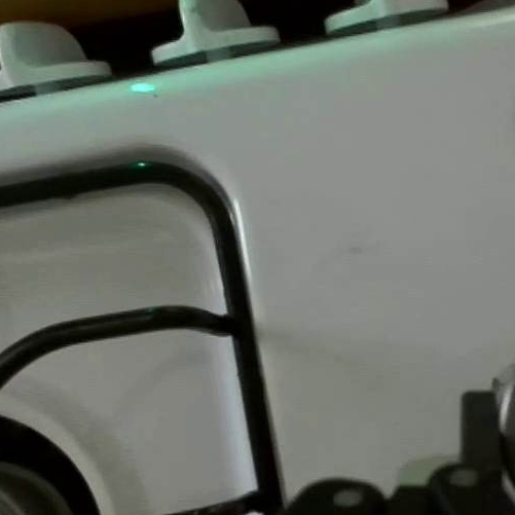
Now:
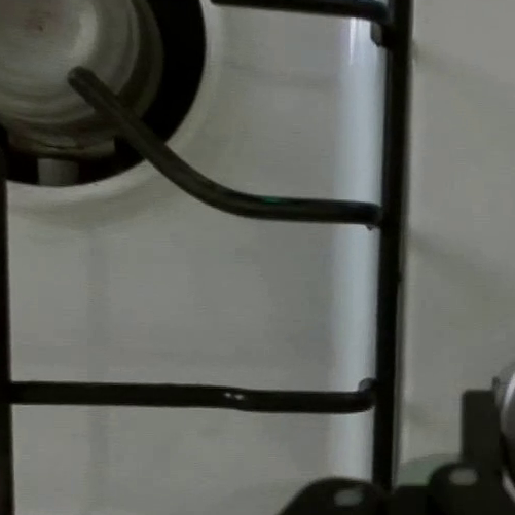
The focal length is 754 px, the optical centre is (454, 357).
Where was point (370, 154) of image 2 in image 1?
out of view
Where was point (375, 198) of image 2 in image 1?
out of view
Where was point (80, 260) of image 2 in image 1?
out of view
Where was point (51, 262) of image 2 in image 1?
out of view
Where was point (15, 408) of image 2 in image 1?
out of view
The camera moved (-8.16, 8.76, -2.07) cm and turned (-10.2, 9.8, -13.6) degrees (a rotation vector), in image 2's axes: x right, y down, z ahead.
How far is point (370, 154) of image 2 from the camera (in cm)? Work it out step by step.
Same point in image 1: out of view, so can't triangulate
Depth ≈ 25.9 cm
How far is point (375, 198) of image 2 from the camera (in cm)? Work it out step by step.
Same point in image 1: out of view, so can't triangulate
Depth ≈ 25.8 cm
